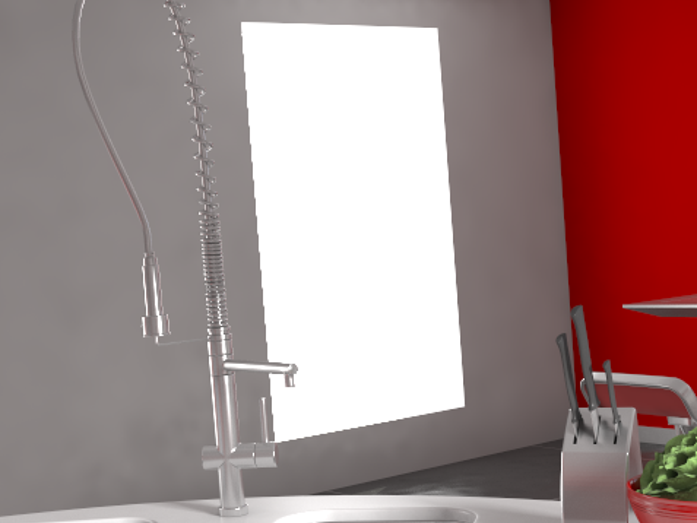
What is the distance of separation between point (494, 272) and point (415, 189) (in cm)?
65

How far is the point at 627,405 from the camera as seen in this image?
3.85m

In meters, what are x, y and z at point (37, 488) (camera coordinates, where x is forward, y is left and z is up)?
(5.67, 1.39, -1.02)

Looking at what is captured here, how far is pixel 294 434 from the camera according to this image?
670cm

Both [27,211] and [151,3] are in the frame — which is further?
[151,3]

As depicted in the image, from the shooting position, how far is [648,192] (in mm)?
7330

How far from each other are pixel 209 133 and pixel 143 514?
169 inches

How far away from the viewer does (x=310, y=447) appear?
21.7 feet

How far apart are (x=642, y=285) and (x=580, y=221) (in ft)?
1.85

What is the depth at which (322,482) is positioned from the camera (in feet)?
21.8

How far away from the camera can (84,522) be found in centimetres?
215

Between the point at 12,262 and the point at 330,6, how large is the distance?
7.32 ft

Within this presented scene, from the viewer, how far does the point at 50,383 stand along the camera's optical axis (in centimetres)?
573

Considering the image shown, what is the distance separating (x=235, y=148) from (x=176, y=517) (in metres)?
4.39

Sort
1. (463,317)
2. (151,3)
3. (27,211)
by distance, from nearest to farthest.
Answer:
(27,211) → (151,3) → (463,317)

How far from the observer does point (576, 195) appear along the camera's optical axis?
305 inches

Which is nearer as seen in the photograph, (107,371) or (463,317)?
(107,371)

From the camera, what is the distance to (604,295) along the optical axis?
7.63m

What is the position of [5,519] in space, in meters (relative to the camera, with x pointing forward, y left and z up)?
(2.20, 0.60, -0.45)

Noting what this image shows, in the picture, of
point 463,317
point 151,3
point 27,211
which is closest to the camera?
point 27,211

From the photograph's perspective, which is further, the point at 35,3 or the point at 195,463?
the point at 195,463

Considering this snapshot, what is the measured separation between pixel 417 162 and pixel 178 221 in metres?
1.79

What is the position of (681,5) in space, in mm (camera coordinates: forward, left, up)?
(7079, -1756, 1354)
